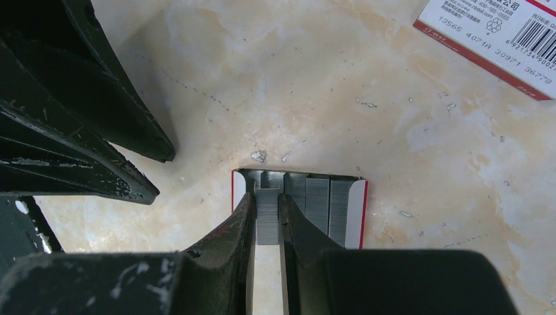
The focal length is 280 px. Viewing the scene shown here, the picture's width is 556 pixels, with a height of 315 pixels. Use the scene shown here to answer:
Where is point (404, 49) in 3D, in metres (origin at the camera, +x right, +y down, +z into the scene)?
(0.062, -0.054, 0.140)

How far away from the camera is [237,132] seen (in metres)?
0.163

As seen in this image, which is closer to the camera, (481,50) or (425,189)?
(481,50)

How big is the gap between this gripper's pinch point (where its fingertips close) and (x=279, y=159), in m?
0.024

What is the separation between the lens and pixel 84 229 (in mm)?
196

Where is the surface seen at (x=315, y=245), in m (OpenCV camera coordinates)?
(0.011, 0.024, 0.080)

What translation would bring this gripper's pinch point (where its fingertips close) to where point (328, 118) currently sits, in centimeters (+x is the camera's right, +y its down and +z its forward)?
(3.1, -4.2, 0.3)

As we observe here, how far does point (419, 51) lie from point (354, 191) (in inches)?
2.99

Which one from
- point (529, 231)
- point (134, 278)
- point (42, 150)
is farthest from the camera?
point (529, 231)

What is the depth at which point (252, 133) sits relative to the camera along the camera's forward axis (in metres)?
0.162

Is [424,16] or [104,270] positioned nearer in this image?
[104,270]

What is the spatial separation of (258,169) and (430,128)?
0.303 ft

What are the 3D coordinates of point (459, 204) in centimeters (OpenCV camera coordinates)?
(9.3, 2.3, 14.4)

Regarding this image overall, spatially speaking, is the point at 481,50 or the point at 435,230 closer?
the point at 481,50

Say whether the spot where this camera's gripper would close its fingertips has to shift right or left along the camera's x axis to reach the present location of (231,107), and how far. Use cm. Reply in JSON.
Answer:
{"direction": "left", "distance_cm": 2.3}

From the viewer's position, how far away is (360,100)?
0.147m

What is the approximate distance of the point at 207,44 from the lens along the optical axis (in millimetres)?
160

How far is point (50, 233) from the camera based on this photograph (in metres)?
0.203

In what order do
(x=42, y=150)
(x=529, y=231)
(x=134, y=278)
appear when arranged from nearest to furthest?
(x=134, y=278) → (x=42, y=150) → (x=529, y=231)

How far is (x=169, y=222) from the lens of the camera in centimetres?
18.1

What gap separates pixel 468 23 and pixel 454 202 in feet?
0.277

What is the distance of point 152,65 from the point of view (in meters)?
0.169

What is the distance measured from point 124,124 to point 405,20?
152 mm

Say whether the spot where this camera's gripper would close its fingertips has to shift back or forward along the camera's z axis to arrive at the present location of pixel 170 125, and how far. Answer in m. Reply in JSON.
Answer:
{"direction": "forward", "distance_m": 0.023}

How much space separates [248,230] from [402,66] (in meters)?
0.110

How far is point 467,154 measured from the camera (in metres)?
0.140
